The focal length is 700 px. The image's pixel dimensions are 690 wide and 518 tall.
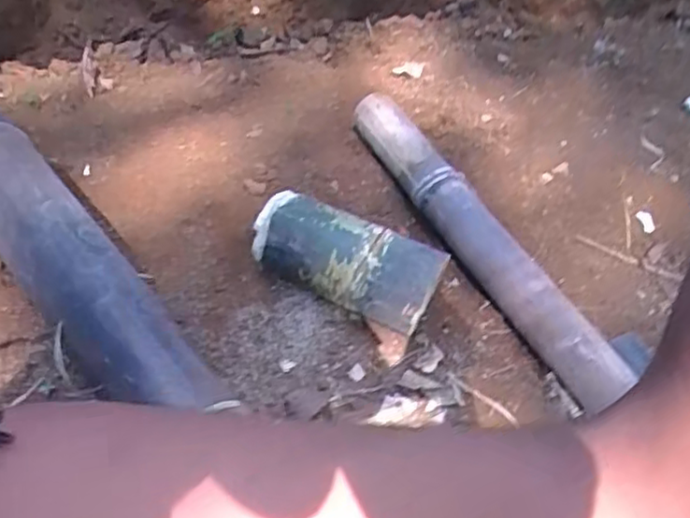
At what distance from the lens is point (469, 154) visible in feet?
3.53

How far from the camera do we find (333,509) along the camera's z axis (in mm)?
175

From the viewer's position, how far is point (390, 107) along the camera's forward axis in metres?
1.00

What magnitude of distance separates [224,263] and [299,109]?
0.33m

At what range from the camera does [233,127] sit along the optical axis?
3.389 feet

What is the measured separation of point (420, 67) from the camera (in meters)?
1.22

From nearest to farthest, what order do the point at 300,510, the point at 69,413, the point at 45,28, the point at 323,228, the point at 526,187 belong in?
the point at 300,510 < the point at 69,413 < the point at 323,228 < the point at 526,187 < the point at 45,28

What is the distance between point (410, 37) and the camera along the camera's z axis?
1.31 m

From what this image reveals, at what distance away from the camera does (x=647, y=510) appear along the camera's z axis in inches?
5.46

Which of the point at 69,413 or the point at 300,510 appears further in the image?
the point at 69,413

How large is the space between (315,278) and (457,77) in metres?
0.59

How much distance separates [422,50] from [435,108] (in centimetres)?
18.7

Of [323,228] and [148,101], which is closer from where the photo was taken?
[323,228]

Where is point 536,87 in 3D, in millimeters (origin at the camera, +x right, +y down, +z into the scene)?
(335, -300, 1228)

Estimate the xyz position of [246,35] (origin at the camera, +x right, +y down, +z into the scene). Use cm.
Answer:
(-17.7, -40.1, 126.2)

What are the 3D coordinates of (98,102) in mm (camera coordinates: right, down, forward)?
(-392, -249, 1115)

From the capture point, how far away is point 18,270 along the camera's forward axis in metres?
0.82

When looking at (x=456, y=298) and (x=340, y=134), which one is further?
(x=340, y=134)

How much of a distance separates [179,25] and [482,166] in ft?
2.51

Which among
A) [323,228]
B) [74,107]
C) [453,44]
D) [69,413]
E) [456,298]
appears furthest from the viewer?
[453,44]

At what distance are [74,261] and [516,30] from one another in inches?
38.53

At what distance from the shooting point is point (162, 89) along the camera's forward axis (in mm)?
1151

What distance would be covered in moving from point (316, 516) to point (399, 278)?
61.9 centimetres
